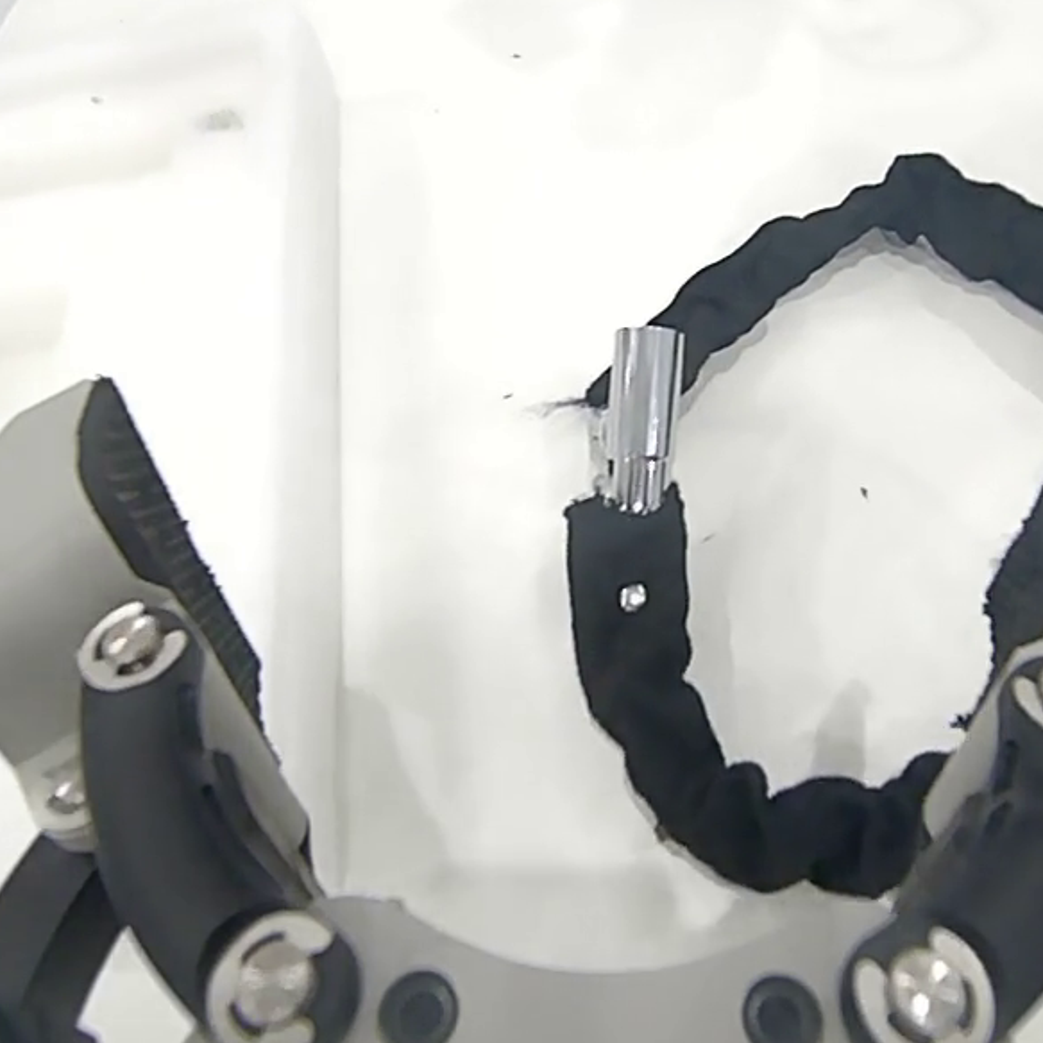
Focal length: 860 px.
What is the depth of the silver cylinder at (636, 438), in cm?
22.3
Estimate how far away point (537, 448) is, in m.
0.258
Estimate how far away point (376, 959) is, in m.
0.061
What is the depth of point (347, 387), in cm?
27.7
